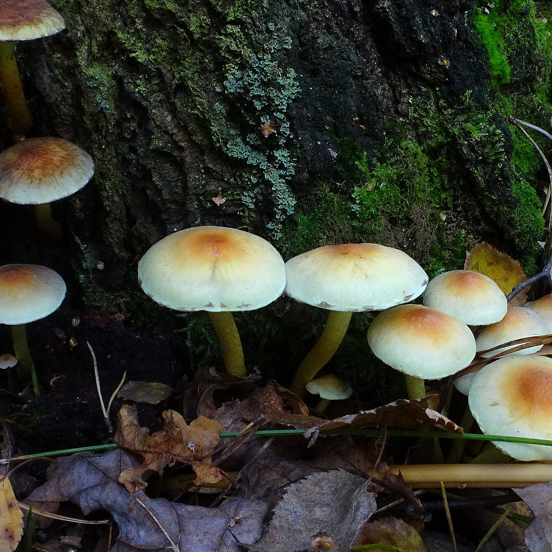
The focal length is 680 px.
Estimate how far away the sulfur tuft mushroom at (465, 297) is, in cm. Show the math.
Endpoints: (430, 280), (505, 314)
True size ≈ 3.4 cm
Size in the image = √((505 − 430)² + (314 − 280)²) = 82 px
Depth = focal length × true size / size in the image = 680 × 3.4 / 82 = 28.2 cm
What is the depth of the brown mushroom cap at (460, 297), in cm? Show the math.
Endpoints: (430, 280), (505, 314)
True size ≈ 3.4 cm
Size in the image = √((505 − 430)² + (314 − 280)²) = 82 px
Depth = focal length × true size / size in the image = 680 × 3.4 / 82 = 28.2 cm
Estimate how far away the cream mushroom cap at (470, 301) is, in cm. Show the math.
Endpoints: (430, 281), (505, 315)
True size ≈ 3.4 cm
Size in the image = √((505 − 430)² + (315 − 281)²) = 82 px
Depth = focal length × true size / size in the image = 680 × 3.4 / 82 = 28.2 cm
